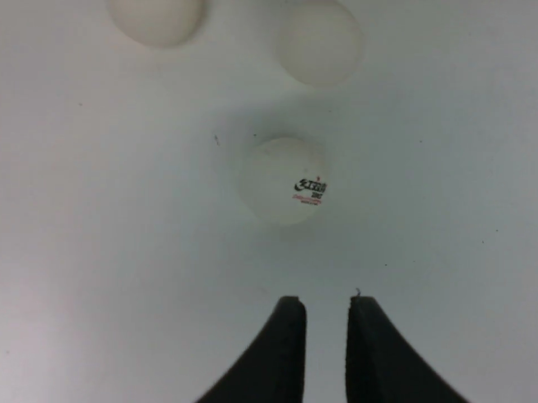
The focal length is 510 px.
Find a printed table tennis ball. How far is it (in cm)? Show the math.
Position in the image: (282, 182)
Edges: (271, 222), (296, 139)
Span in the image = √((296 − 271)² + (222 − 139)²) = 87 px
Real span ≈ 4.6 cm
Distance = focal length × real span ÷ span in the image = 510 × 4.6 ÷ 87 = 27.0 cm
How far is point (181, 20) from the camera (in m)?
0.251
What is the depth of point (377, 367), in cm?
8.4
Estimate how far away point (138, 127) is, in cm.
23.8
